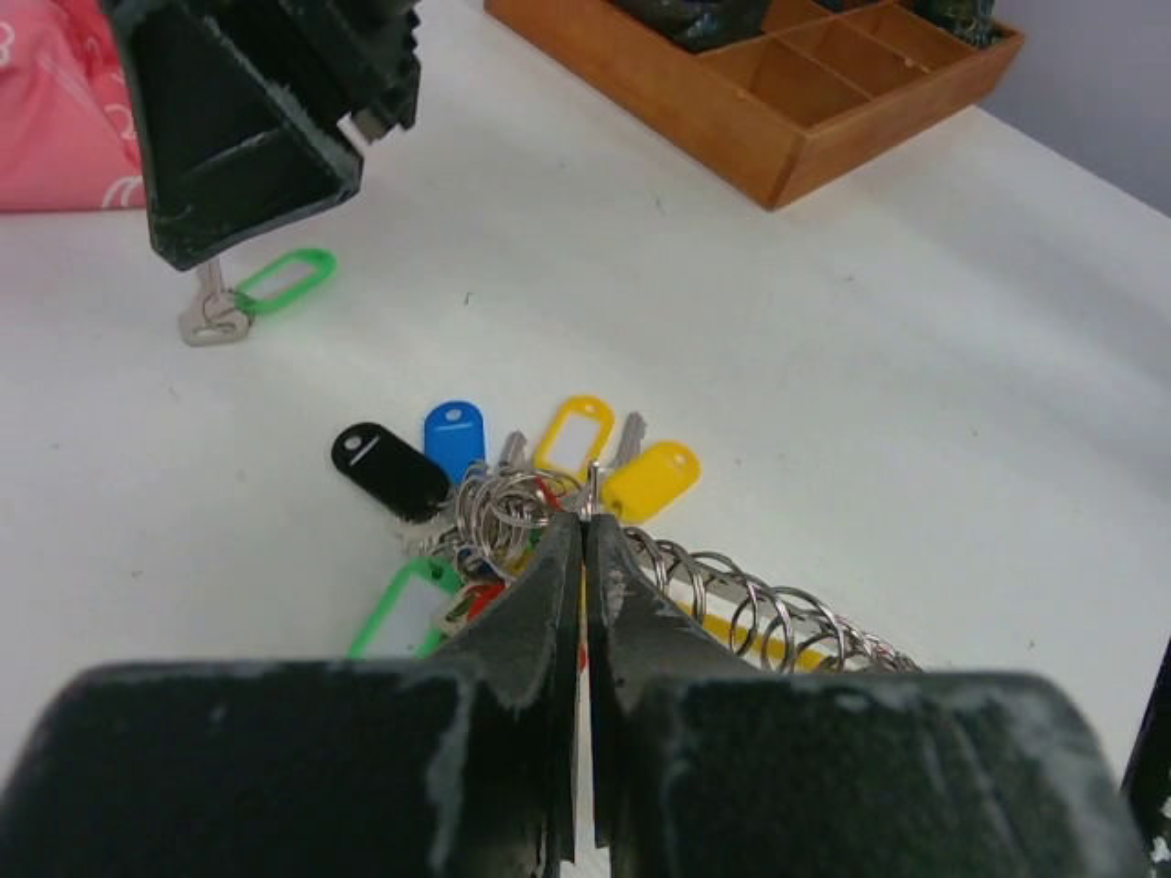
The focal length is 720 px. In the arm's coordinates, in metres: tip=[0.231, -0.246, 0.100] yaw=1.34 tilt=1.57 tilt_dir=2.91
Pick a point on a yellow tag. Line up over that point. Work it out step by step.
Yellow tag: at (665, 471)
Going straight down, the gripper lands at: (529, 688)
Gap right in the image: about 0.047 m
Gap up in the image: about 0.085 m
Image right, in the arm's axes = (cos(yaw), sin(yaw)) = (cos(1.34), sin(1.34)) = (0.229, 0.973)
Image up, in the arm's axes = (-sin(yaw), cos(yaw)) = (-0.973, 0.229)
Move = gap right * image right + gap up * image up = 0.047 * (0.229, 0.973) + 0.085 * (-0.973, 0.229) = (-0.072, 0.065) m
New position = tip + move = (0.231, -0.246) + (-0.072, 0.065) = (0.159, -0.181) m
Length of the move = sqrt((-0.072)^2 + 0.065^2) = 0.097 m
Lined up before the move (within 0.02 m)? 0.097 >= 0.02, so no
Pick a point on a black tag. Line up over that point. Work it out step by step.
Black tag: at (408, 483)
Going straight down, the gripper lands at: (529, 688)
Gap right in the image: about -0.046 m
Gap up in the image: about 0.064 m
Image right, in the arm's axes = (cos(yaw), sin(yaw)) = (cos(1.34), sin(1.34)) = (0.229, 0.973)
Image up, in the arm's axes = (-sin(yaw), cos(yaw)) = (-0.973, 0.229)
Move = gap right * image right + gap up * image up = -0.046 * (0.229, 0.973) + 0.064 * (-0.973, 0.229) = (-0.073, -0.030) m
New position = tip + move = (0.231, -0.246) + (-0.073, -0.030) = (0.158, -0.276) m
Length of the move = sqrt((-0.073)^2 + (-0.030)^2) = 0.079 m
Lined up before the move (within 0.02 m)? 0.079 >= 0.02, so no
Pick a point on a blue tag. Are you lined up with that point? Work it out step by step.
Blue tag: at (452, 428)
Going straight down, the gripper lands at: (529, 688)
Gap right in the image: about -0.034 m
Gap up in the image: about 0.091 m
Image right, in the arm's axes = (cos(yaw), sin(yaw)) = (cos(1.34), sin(1.34)) = (0.229, 0.973)
Image up, in the arm's axes = (-sin(yaw), cos(yaw)) = (-0.973, 0.229)
Move = gap right * image right + gap up * image up = -0.034 * (0.229, 0.973) + 0.091 * (-0.973, 0.229) = (-0.096, -0.012) m
New position = tip + move = (0.231, -0.246) + (-0.096, -0.012) = (0.135, -0.258) m
Length of the move = sqrt((-0.096)^2 + (-0.012)^2) = 0.097 m
Lined up (within 0.02 m)? 0.097 >= 0.02, so no
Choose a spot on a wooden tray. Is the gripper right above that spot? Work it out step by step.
Wooden tray: at (787, 77)
Going straight down, the gripper lands at: (529, 688)
Gap right in the image: about 0.142 m
Gap up in the image: about 0.389 m
Image right, in the arm's axes = (cos(yaw), sin(yaw)) = (cos(1.34), sin(1.34)) = (0.229, 0.973)
Image up, in the arm's axes = (-sin(yaw), cos(yaw)) = (-0.973, 0.229)
Move = gap right * image right + gap up * image up = 0.142 * (0.229, 0.973) + 0.389 * (-0.973, 0.229) = (-0.346, 0.227) m
New position = tip + move = (0.231, -0.246) + (-0.346, 0.227) = (-0.115, -0.019) m
Length of the move = sqrt((-0.346)^2 + 0.227^2) = 0.414 m
Lined up (within 0.02 m)? 0.414 >= 0.02, so no
